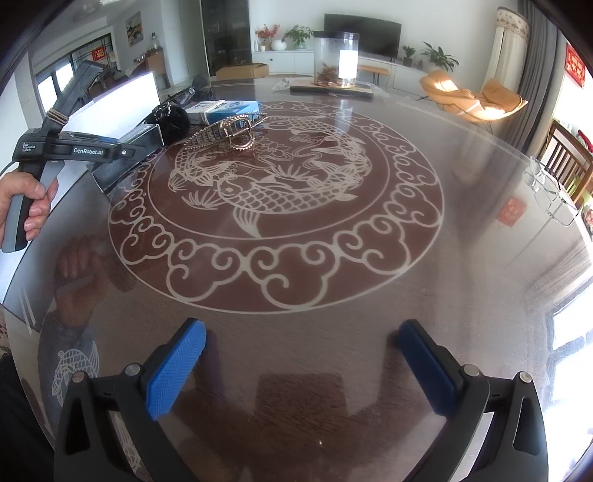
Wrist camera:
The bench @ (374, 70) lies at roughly 167.8 cm from the camera.
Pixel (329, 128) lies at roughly 24.4 cm from the camera.
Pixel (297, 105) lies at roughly 29.9 cm from the camera.
